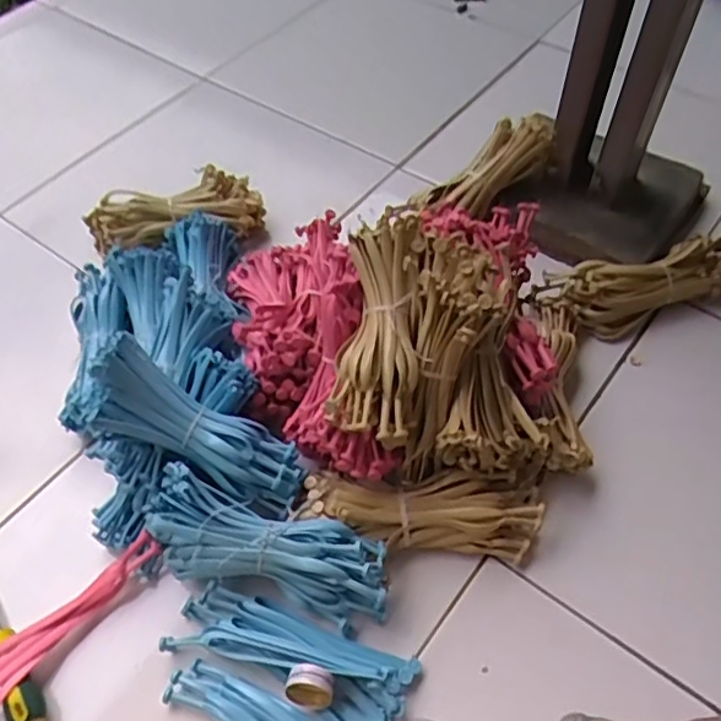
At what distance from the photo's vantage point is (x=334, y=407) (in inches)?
23.26

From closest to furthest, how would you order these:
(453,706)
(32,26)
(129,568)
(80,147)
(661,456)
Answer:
(453,706) < (129,568) < (661,456) < (32,26) < (80,147)

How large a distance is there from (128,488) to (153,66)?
0.829 metres

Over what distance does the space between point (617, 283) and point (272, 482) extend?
0.419m

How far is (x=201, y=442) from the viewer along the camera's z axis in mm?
630

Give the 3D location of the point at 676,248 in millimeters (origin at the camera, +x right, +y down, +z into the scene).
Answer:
(350, -124, 774)

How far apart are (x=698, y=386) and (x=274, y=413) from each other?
44.8 centimetres

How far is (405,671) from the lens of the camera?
0.587 m

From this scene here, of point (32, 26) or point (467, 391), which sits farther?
point (32, 26)

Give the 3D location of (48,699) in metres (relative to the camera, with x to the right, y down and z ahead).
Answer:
(-0.267, 0.290, 0.597)

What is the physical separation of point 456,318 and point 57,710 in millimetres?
476

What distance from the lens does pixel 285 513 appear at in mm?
634

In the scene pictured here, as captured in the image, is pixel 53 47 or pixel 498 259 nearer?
pixel 498 259

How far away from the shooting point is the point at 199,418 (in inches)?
24.97

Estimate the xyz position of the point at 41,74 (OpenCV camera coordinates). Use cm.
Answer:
(-59.9, -53.7, 130.9)

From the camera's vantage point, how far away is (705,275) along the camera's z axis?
756 mm

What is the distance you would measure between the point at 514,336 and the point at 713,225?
0.353 m

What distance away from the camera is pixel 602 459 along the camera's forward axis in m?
0.696

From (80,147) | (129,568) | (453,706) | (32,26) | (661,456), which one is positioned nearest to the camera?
(453,706)

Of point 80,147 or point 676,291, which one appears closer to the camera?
point 676,291

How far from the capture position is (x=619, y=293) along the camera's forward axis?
0.747 m

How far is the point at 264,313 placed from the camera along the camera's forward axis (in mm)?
712

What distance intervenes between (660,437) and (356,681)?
390 mm
